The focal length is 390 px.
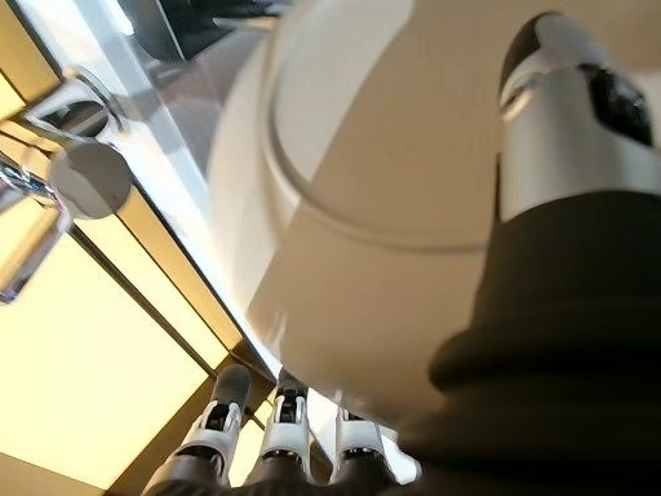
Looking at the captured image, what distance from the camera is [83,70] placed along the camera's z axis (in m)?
0.256

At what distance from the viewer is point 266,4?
0.197 metres

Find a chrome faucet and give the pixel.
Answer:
(91, 180)

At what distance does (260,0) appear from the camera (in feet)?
0.646

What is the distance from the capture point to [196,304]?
1.480ft
